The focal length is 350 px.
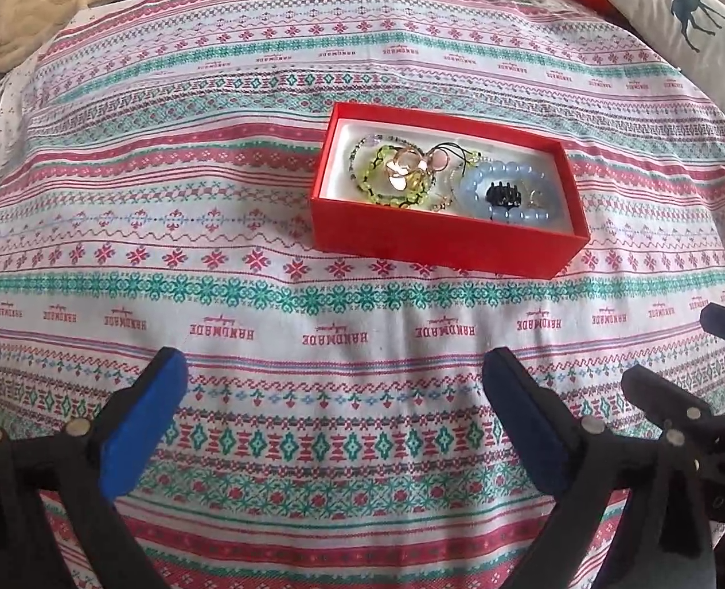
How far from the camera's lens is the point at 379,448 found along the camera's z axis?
0.616 ft

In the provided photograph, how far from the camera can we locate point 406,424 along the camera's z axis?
0.196 metres

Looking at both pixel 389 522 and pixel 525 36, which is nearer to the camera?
pixel 389 522

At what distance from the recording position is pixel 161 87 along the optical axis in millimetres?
270

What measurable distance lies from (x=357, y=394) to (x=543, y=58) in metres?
0.445

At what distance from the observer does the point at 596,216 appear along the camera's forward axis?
257mm

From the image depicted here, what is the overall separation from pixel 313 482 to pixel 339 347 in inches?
3.25

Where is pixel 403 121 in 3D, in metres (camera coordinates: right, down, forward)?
(0.032, -0.123, 0.232)

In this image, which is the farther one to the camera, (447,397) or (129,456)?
(447,397)

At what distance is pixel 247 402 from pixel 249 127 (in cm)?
21.5

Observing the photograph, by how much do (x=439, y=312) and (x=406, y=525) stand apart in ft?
0.435

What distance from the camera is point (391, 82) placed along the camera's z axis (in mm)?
285

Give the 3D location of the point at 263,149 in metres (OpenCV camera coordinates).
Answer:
(-0.078, -0.115, 0.257)

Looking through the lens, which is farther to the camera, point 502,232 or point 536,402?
point 502,232

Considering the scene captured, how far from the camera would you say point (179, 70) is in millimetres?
305

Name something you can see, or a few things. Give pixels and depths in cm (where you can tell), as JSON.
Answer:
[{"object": "pale blue bead bracelet", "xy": [510, 190]}, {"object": "red box", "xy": [439, 238], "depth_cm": 20.9}, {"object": "deer pillow", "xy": [692, 17]}, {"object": "green bead bracelet", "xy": [373, 189]}]

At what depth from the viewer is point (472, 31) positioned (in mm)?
334

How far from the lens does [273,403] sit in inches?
7.55
